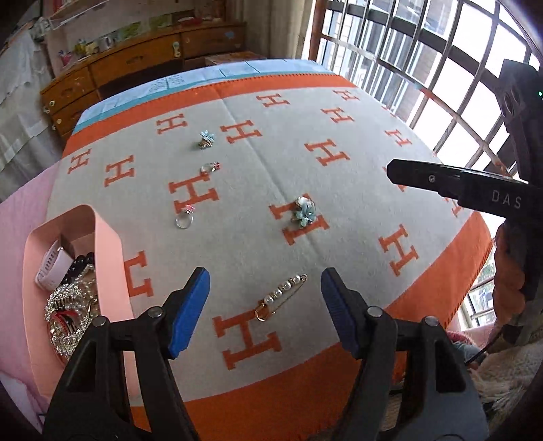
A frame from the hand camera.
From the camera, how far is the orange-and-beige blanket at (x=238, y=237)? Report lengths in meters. 0.186 meters
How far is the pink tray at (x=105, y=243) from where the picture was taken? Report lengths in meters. 0.136 meters
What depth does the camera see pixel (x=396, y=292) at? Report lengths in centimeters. 16.3 centimeters
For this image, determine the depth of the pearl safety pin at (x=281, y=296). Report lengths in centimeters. 16.0 centimeters
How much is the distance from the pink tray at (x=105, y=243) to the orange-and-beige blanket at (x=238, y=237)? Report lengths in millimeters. 121 millimeters
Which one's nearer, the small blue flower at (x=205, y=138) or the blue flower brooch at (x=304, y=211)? the blue flower brooch
